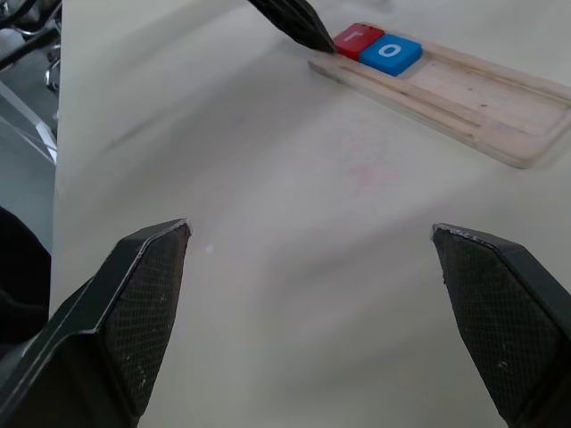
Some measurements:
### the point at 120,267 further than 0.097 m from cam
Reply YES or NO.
NO

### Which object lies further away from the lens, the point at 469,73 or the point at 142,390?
point at 469,73

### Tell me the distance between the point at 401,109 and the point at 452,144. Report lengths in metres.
0.041

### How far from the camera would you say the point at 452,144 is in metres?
0.188

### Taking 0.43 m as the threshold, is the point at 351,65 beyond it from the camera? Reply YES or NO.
NO

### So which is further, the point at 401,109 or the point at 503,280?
point at 401,109

